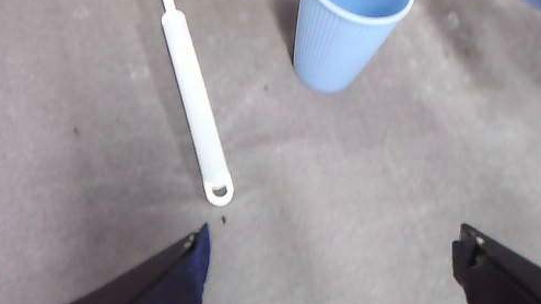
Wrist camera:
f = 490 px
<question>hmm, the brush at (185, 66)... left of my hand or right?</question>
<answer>Hmm, left.</answer>
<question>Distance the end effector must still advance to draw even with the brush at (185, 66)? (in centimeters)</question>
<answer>Close to 26.6 cm.</answer>
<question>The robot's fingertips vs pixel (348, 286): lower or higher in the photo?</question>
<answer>In the photo, the robot's fingertips appear higher than pixel (348, 286).</answer>
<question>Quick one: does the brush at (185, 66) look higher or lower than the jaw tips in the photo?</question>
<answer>In the photo, the brush at (185, 66) appears higher than the jaw tips.</answer>
